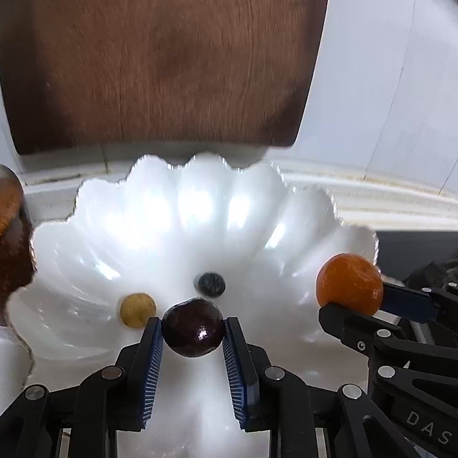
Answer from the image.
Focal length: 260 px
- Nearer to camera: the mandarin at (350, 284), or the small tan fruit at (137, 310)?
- The mandarin
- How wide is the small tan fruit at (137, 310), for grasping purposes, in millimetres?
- 28 mm
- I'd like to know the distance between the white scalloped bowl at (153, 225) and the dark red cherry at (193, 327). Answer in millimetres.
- 151 mm
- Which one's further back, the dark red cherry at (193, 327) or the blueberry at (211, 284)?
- The blueberry
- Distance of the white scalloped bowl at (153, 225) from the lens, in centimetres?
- 24.3 cm
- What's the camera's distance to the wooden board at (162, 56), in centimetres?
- 15.2 cm
